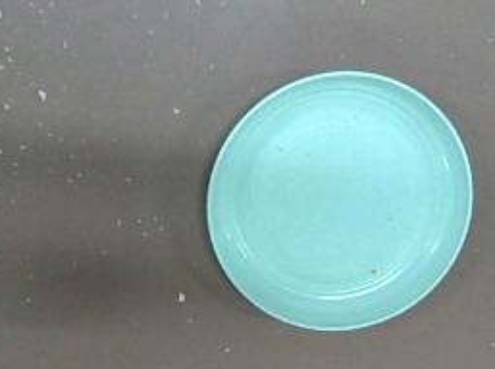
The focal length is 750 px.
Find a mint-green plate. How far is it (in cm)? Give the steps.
Pixel: (341, 179)
Edges: (208, 200), (470, 200)
Size in the image = 470 - 208 = 262 px
True size ~ 19.7 cm
Distance from the camera = focal length * true size / size in the image = 750 * 19.7 / 262 = 56.4 cm
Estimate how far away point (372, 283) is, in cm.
58.2
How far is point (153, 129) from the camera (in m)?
0.55
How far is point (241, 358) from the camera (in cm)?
59.7
